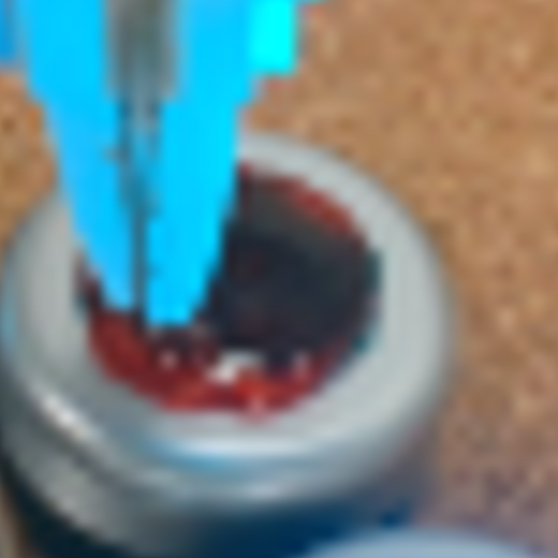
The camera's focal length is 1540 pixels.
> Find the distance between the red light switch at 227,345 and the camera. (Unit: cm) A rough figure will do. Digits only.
21
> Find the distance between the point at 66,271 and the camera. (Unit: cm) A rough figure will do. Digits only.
22
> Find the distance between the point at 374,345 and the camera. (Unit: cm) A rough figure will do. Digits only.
21
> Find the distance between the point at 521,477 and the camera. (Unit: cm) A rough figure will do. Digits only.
25
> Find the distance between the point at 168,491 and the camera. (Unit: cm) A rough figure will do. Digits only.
20
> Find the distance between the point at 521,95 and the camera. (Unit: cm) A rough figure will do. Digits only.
30
